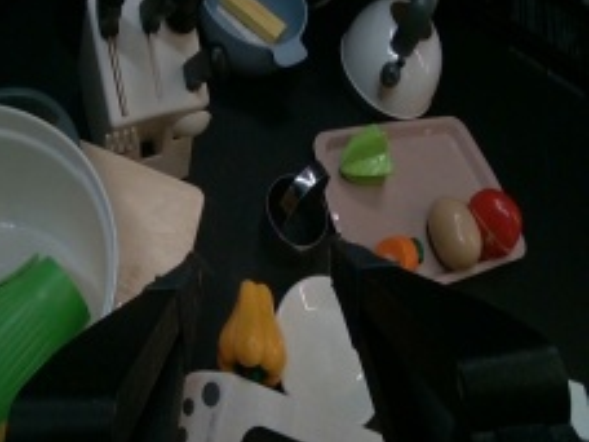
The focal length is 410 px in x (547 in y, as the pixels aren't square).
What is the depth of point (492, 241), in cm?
43.4
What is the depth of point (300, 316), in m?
0.37
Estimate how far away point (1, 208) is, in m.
0.26
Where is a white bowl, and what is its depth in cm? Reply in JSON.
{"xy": [6, 187], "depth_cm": 25.6}
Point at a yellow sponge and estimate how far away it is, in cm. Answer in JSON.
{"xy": [236, 1], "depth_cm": 48.6}
